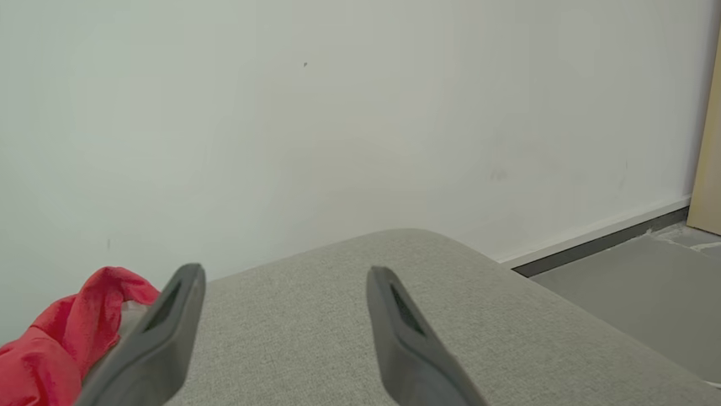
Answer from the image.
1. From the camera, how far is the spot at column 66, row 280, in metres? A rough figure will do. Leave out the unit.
0.59
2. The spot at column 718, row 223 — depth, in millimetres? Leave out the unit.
1080
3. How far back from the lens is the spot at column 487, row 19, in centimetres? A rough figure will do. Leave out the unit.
79
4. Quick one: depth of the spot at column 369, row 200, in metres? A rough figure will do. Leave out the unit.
0.78
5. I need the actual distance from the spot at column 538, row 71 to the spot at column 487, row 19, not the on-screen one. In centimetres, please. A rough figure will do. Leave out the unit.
14
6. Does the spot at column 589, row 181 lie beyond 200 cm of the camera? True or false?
false
